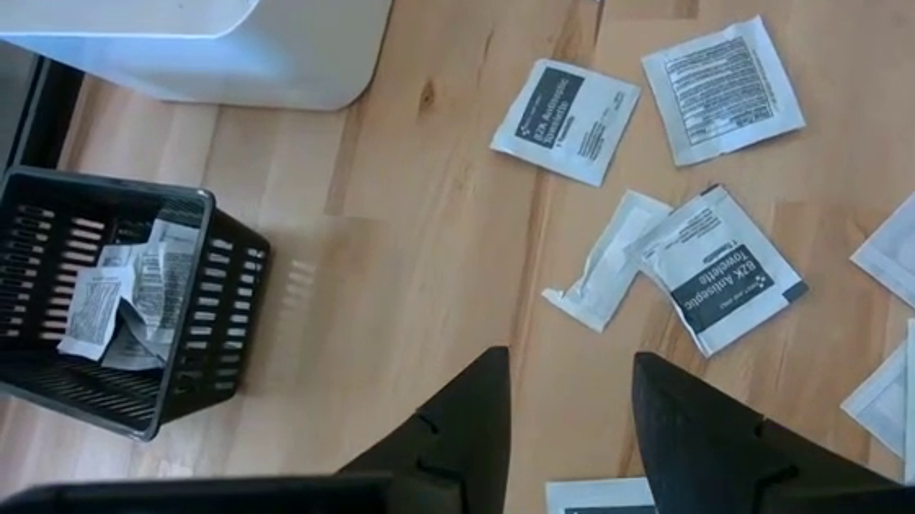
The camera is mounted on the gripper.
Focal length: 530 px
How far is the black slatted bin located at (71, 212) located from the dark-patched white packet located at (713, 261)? 14 inches.
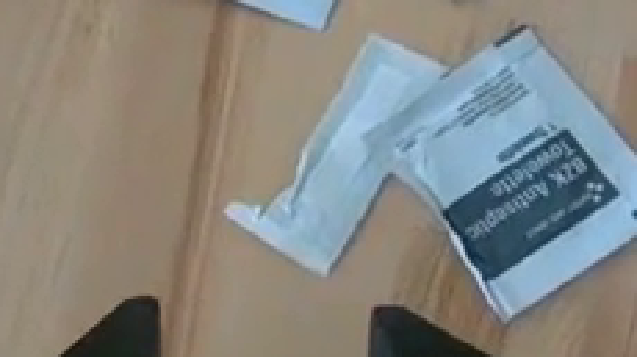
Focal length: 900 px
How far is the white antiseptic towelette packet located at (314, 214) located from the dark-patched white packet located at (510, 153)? 2 inches.
